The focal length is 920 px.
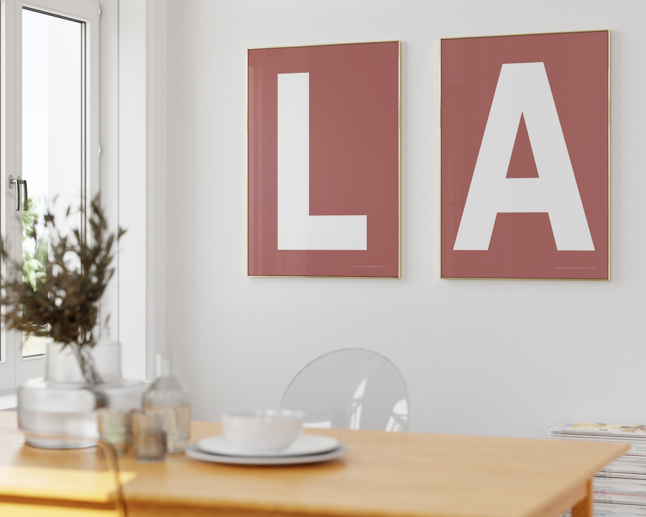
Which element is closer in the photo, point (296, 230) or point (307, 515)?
point (307, 515)

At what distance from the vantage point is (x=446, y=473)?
5.76 feet

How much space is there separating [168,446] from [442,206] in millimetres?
1627

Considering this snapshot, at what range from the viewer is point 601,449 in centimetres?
203

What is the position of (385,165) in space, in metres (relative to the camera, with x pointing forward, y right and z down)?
(3.30, 0.22, -0.33)

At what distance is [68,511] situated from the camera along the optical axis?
1.62 m

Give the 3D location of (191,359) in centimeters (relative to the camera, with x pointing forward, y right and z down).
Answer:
(355, -51, 39)

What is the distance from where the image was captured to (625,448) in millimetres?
2099

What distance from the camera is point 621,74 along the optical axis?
3.09 metres

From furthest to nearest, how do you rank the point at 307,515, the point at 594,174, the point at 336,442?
1. the point at 594,174
2. the point at 336,442
3. the point at 307,515

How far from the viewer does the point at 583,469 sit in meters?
1.79

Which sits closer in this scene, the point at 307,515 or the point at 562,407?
the point at 307,515

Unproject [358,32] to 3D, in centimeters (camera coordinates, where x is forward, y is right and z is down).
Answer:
(337, 13, -82)

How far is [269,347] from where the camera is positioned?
3458 millimetres

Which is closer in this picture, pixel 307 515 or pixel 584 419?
pixel 307 515

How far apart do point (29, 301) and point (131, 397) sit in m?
0.30

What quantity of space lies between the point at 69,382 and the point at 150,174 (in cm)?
156

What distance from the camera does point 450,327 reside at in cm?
324

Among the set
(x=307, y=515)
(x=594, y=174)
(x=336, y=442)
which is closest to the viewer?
(x=307, y=515)

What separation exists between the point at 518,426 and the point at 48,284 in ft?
6.04

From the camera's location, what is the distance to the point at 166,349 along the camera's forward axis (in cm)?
353

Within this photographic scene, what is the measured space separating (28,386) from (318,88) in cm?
177

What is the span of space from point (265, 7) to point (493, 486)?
2.34 m
